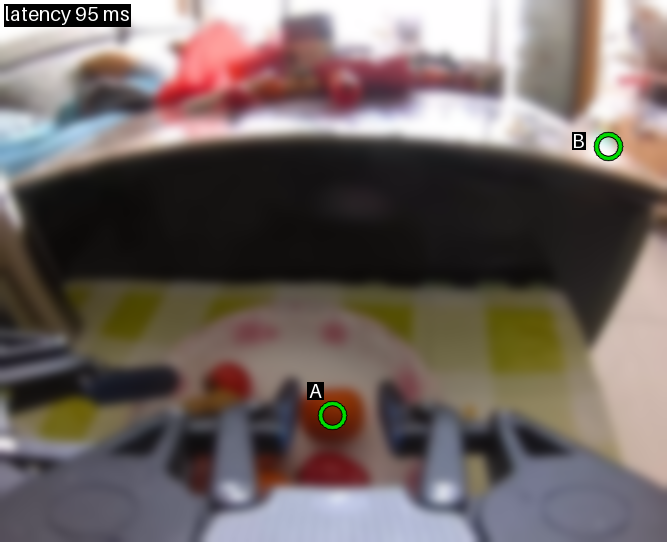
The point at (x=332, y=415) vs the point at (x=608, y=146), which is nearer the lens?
the point at (x=332, y=415)
